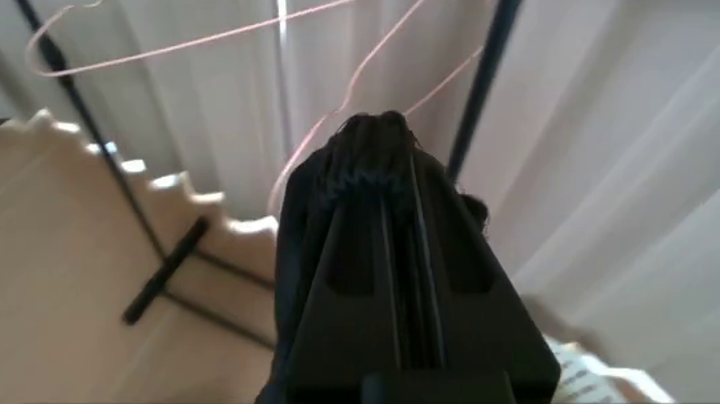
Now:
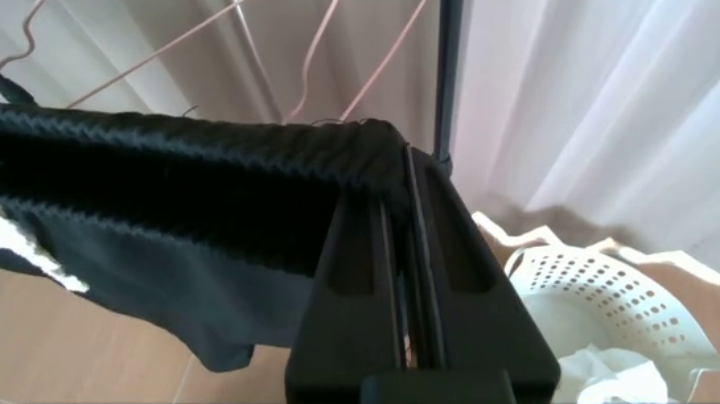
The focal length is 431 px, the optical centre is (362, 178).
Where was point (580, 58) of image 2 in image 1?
[587, 150]
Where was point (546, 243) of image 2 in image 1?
hidden
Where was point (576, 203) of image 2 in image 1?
[552, 296]
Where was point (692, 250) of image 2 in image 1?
[654, 371]
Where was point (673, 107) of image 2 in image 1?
[662, 217]
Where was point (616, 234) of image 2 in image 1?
[584, 338]
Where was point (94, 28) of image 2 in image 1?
[141, 10]
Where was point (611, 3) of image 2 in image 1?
[625, 105]
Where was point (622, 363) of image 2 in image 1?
out of view
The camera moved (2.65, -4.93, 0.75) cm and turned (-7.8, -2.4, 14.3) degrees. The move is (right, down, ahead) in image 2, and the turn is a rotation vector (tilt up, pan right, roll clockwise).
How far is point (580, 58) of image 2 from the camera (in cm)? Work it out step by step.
Match in image 1: (587, 150)
Lens distortion: small
Without the rotation = (587, 150) rotated by (7.8, 2.4, -14.3) degrees = (595, 29)
Shift in y = 29 − 58 = -29 px
Pixels from centre = 29 − 178 = -149 px
Depth = (focal length × move down − pixels from centre × move ahead) ÷ shift = (431 × (-4.93) − (-149) × 0.75) ÷ (-29) = (-2124.83 − (-111.75)) ÷ (-29) = -2013.08 ÷ (-29) = 69.4 cm
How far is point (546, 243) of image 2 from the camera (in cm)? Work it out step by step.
Match in image 1: hidden, so can't triangulate
Depth by eye ≈ 136.4 cm
